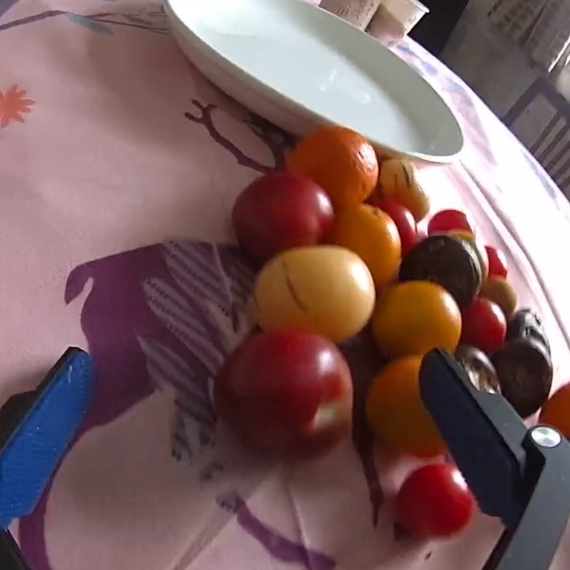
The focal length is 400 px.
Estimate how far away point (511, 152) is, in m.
0.42
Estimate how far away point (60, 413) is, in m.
0.09
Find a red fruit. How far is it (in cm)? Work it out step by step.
Location: (282, 210)
Edge pixels: (234, 228), (327, 197)
Size in the image = √((327 - 234)² + (228 - 197)²) = 98 px
Real size ≈ 3.8 cm
Depth = focal length × real size / size in the image = 400 × 3.8 / 98 = 15.5 cm
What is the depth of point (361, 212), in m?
0.16
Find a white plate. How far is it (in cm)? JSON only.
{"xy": [303, 68], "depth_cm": 31.0}
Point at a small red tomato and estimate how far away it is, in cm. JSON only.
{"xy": [434, 500], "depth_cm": 10.4}
